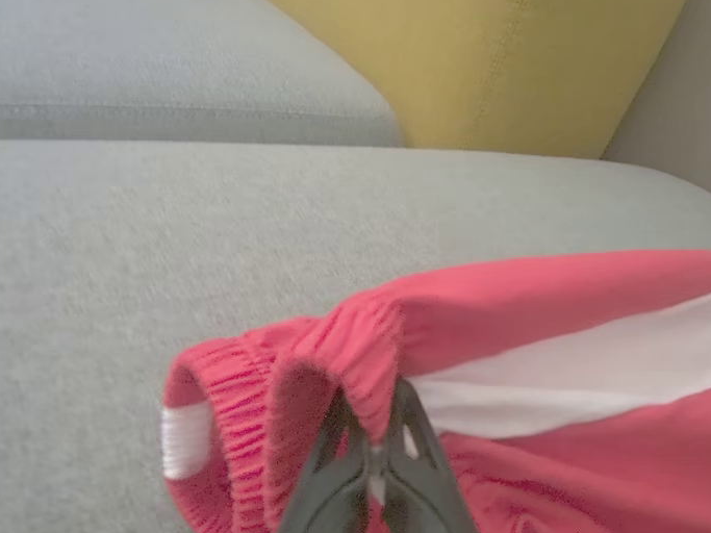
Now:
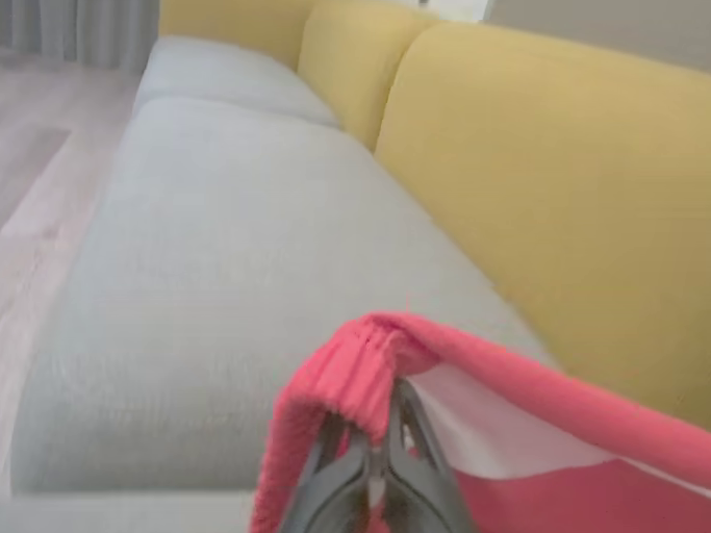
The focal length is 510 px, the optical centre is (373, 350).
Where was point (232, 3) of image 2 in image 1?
out of view
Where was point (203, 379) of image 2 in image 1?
[3, 76]
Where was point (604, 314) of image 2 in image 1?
[410, 36]
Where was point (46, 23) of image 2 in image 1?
out of view
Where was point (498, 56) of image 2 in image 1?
out of view
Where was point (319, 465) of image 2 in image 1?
on the gripper
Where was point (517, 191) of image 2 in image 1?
out of view
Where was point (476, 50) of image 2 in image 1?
out of view
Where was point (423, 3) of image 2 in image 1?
out of view
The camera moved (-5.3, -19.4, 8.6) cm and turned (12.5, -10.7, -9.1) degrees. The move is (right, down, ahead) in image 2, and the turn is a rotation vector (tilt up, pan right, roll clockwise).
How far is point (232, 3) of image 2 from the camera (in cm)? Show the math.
Same point in image 1: out of view, so can't triangulate
Depth ≈ 221.0 cm
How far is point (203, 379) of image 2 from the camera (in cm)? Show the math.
Same point in image 1: (3, 76)
Lens distortion: too large to triangulate
Depth ≈ 42.0 cm
